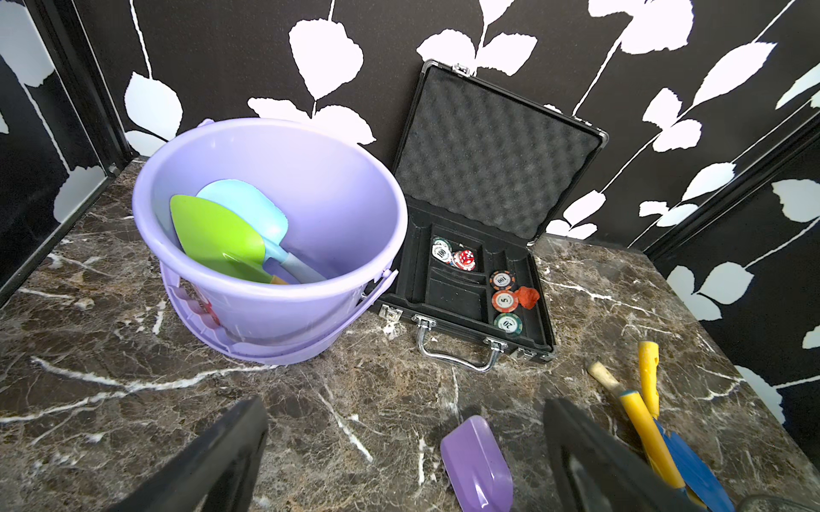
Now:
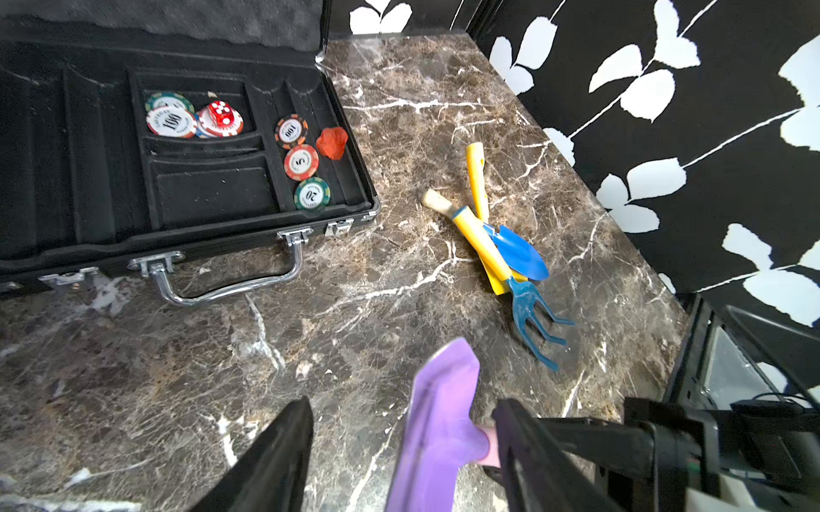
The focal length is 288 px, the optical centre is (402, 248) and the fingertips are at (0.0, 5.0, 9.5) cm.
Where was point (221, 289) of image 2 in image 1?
[443, 354]
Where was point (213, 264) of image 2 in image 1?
[439, 338]
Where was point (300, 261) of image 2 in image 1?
[492, 364]
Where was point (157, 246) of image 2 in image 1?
[427, 313]
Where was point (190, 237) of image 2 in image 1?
[442, 315]
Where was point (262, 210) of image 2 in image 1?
[477, 319]
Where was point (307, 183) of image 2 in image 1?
[506, 315]
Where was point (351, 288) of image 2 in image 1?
[519, 406]
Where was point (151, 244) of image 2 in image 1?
[426, 310]
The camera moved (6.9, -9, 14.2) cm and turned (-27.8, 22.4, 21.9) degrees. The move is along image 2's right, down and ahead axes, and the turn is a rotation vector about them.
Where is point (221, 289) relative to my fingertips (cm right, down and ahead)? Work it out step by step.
Same point in image 1: (443, 354)
Lens distortion: small
Without the rotation = (443, 354) rotated by (27.8, -22.4, -21.9) degrees = (339, 211)
Shift in x = 339 − 221 = 118 px
Pixels from centre = 339 − 402 = -63 px
Depth = (focal length × move right − pixels from centre × move ahead) / shift = (288 × 6.9 − (-63) × 14.2) / 118 = (1987.2 − (-894.6)) / 118 = 2881.8 / 118 = 24.4 cm
Right of the camera ≈ -15.4 cm
Down from the camera ≈ 3.2 cm
Offset = (right, down, depth) − fingertips = (-15.4, 3.2, 24.4) − (0.0, 5.0, 9.5) = (-15.4, -1.8, 14.9) cm
Between the fingers? no
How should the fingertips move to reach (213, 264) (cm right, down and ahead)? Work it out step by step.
Same point in image 1: (439, 338)
Lens distortion: small
Without the rotation = (439, 338) rotated by (27.8, -22.4, -21.9) degrees = (329, 199)
Shift in x = 329 − 213 = 116 px
Pixels from centre = 329 − 402 = -73 px
Depth = (focal length × move right − pixels from centre × move ahead) / shift = (288 × 6.9 − (-73) × 14.2) / 116 = (1987.2 − (-1036.6)) / 116 = 3023.8 / 116 = 26.1 cm
Right of the camera = (x − centre x) × depth / focal length = (213 − 402) × 26.1 / 288 = -17.1 cm
Down from the camera = (y − centre y) × depth / focal length = (264 − 248) × 26.1 / 288 = 1.5 cm
Offset = (right, down, depth) − fingertips = (-17.1, 1.5, 26.1) − (0.0, 5.0, 9.5) = (-17.1, -3.5, 16.6) cm
Between the fingers? no
